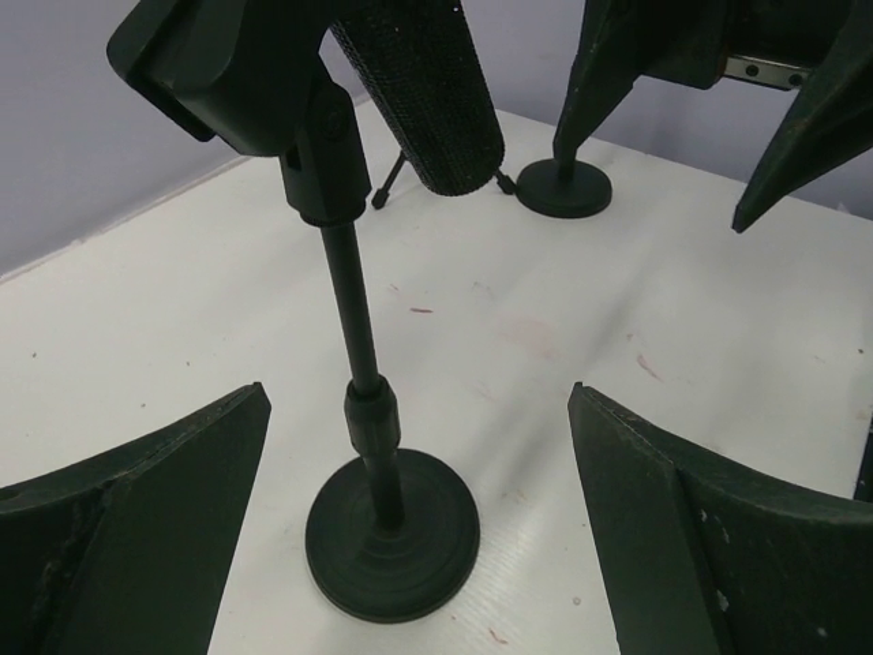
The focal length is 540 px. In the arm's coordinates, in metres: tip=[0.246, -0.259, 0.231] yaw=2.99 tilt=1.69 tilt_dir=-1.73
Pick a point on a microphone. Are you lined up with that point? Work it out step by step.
Microphone: at (411, 51)
Spot straight below the gripper: (440, 647)
Offset right in the image ≈ 0.000 m
Offset up in the image ≈ 0.078 m
Image right, in the arm's axes = (cos(yaw), sin(yaw)) = (cos(2.99), sin(2.99)) = (-0.989, 0.151)
Image up, in the arm's axes = (-sin(yaw), cos(yaw)) = (-0.151, -0.989)
Move = offset right * image right + offset up * image up = 0.000 * (-0.989, 0.151) + 0.078 * (-0.151, -0.989) = (-0.012, -0.077) m
Target = tip + move = (0.246, -0.259) + (-0.012, -0.077) = (0.234, -0.336) m
Distance to move = sqrt((-0.012)^2 + (-0.077)^2) = 0.078 m
Lined up (within 0.02 m)? 0.078 >= 0.02, so no
